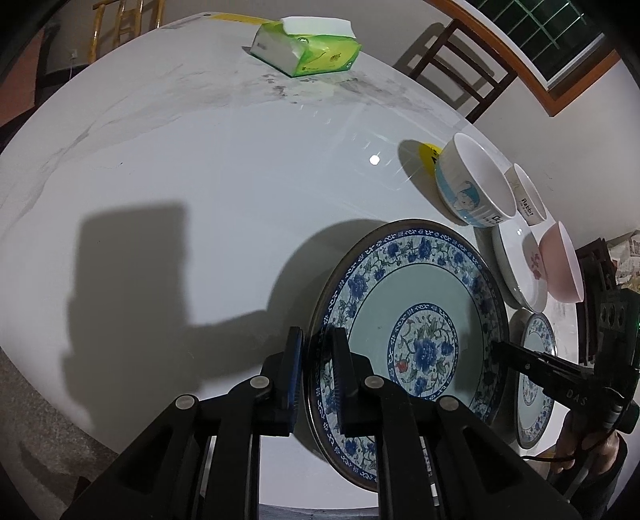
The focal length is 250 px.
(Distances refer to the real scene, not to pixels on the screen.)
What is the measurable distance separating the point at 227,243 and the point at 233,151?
83 millimetres

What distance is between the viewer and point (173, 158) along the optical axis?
0.506 ft

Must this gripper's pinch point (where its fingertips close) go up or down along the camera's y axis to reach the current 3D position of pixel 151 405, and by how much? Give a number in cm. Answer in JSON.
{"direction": "down", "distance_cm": 4.2}

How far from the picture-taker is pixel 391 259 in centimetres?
15.6

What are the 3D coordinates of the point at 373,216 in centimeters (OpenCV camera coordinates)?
(4.6, -4.7, 20.1)

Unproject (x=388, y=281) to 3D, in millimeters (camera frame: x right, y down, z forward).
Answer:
(45, 6, 156)

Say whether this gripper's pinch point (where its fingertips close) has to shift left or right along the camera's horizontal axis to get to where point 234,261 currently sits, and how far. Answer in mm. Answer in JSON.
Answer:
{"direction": "left", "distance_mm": 53}

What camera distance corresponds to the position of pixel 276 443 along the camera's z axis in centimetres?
12.1

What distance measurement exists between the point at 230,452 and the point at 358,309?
0.360 ft

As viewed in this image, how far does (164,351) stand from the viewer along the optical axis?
116mm

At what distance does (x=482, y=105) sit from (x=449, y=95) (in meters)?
0.185

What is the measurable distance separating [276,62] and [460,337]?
0.376m

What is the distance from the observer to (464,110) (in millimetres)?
828

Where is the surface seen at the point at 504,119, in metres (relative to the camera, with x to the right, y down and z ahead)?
(0.905, -0.742, 0.766)

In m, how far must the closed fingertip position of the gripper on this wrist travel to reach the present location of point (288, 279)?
0.045

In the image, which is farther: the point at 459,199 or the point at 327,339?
the point at 459,199

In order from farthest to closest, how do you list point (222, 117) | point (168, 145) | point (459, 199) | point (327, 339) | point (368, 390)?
point (459, 199) → point (222, 117) → point (168, 145) → point (327, 339) → point (368, 390)

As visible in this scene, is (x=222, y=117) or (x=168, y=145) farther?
(x=222, y=117)

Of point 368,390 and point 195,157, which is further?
point 195,157

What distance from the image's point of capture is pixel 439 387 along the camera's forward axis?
0.161 meters

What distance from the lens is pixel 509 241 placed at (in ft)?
0.965

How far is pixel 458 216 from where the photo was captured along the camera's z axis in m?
0.233

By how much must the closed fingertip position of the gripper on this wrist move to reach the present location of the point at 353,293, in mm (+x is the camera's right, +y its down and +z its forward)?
(20, -23, 11)

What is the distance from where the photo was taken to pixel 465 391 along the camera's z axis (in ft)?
0.541

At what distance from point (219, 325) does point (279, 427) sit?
8.4cm

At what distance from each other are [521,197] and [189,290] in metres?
0.439

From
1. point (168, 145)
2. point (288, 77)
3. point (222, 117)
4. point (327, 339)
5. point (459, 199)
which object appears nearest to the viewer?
point (327, 339)
